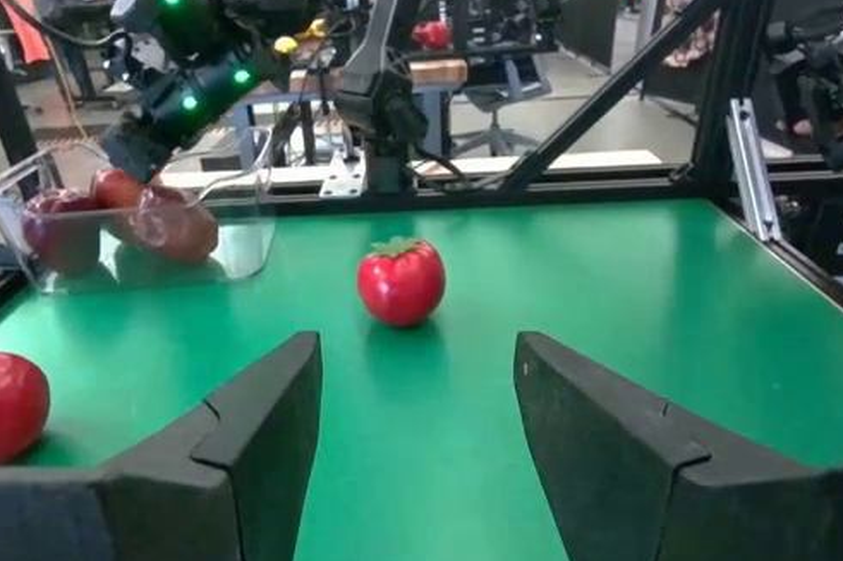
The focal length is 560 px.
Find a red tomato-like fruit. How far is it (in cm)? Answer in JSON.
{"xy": [399, 277], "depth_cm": 41.5}
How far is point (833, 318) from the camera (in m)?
0.413
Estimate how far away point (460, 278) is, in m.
0.505
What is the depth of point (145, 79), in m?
0.498
